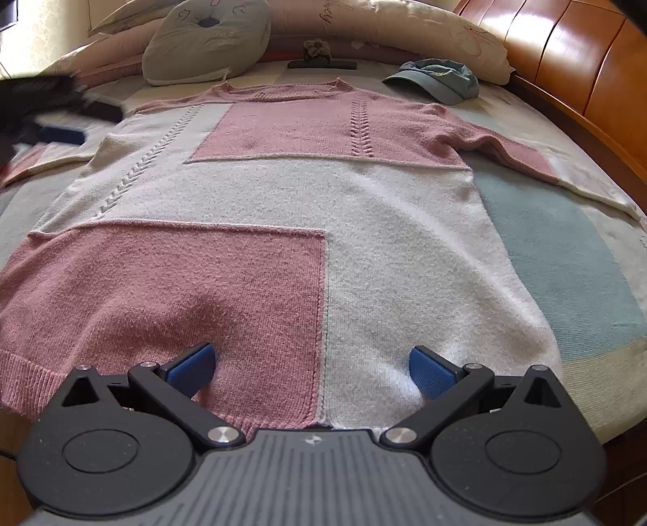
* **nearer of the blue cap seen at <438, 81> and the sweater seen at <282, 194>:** sweater
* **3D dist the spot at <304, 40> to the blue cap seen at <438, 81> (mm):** 411
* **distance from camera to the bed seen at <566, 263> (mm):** 195
